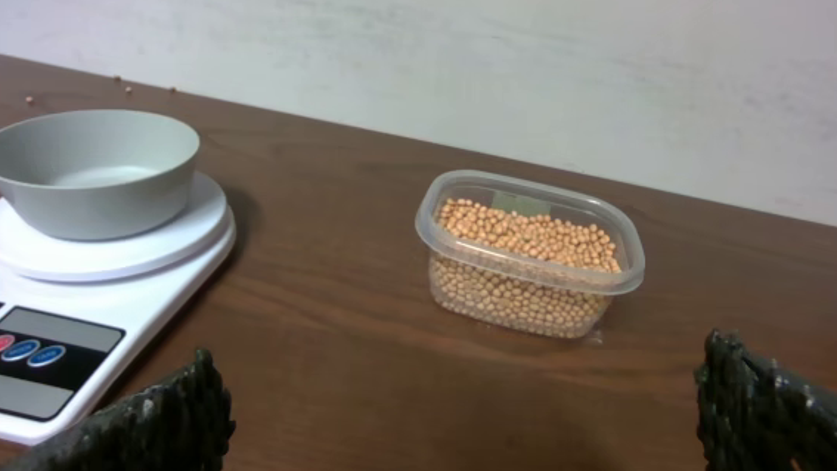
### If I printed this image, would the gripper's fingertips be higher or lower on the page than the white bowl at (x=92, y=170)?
lower

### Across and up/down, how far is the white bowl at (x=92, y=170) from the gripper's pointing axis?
26.8 cm left, 3.9 cm down

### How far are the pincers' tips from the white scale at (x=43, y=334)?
27.5 cm

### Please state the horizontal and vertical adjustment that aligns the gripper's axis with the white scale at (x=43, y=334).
22.2 cm left, 9.0 cm down

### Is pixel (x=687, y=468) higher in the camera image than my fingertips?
no

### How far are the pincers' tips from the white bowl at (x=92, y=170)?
37.7 cm

